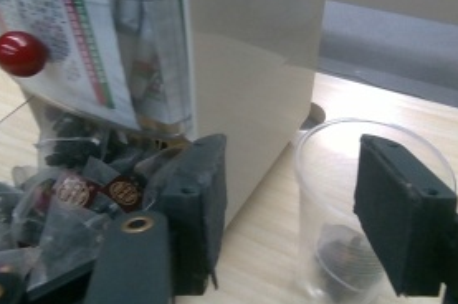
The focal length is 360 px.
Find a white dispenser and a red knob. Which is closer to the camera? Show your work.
White dispenser: pixel (248, 45), depth: about 16.3 cm
Red knob: pixel (20, 55), depth: about 13.4 cm
Comparison: 13.4 < 16.3
Closer: red knob
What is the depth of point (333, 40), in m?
1.902
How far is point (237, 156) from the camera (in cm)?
19.7
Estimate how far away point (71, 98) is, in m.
0.155
